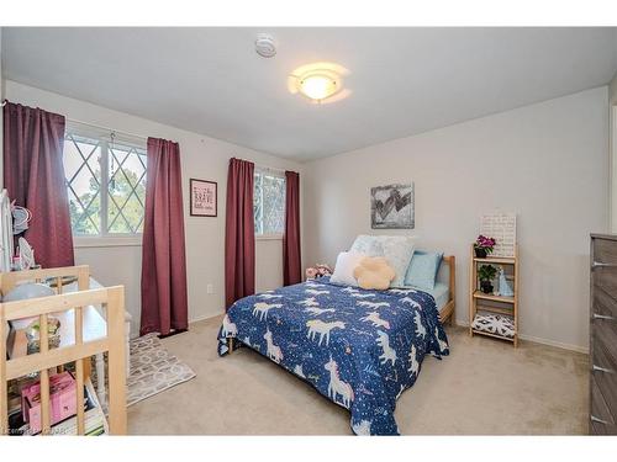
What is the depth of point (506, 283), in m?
2.48
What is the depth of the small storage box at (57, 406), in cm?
96.1
